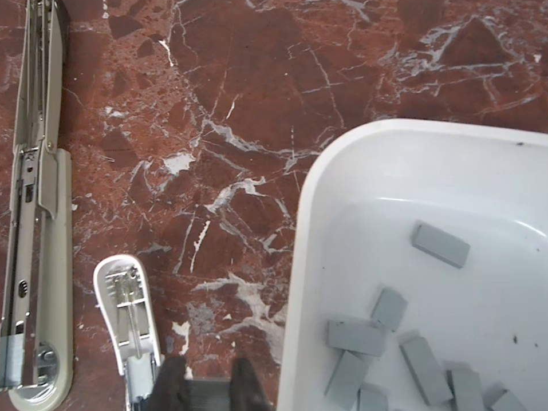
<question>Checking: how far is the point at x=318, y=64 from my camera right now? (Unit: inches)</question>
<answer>11.2 inches</answer>
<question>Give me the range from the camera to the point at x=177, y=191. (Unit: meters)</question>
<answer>0.254 meters</answer>
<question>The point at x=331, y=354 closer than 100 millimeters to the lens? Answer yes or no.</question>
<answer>No</answer>
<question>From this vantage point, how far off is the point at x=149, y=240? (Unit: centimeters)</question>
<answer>24.4 centimeters</answer>
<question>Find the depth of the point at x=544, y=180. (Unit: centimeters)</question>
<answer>21.7 centimeters</answer>
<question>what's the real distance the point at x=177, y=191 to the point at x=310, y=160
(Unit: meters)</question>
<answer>0.091 meters</answer>
